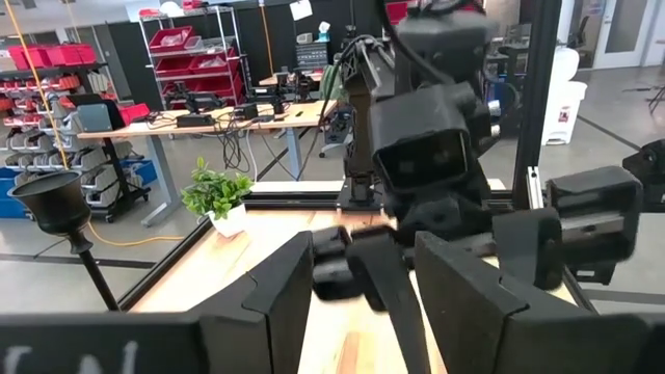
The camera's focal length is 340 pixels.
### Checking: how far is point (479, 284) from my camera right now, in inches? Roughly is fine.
3 inches.

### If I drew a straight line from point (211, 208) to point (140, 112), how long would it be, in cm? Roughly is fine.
236 centimeters.

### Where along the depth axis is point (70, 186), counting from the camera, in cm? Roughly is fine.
18 centimeters.

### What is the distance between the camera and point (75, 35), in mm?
4790 millimeters.

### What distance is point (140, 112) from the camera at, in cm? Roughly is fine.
262 centimeters.

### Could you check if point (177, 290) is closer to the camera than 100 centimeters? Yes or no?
Yes.

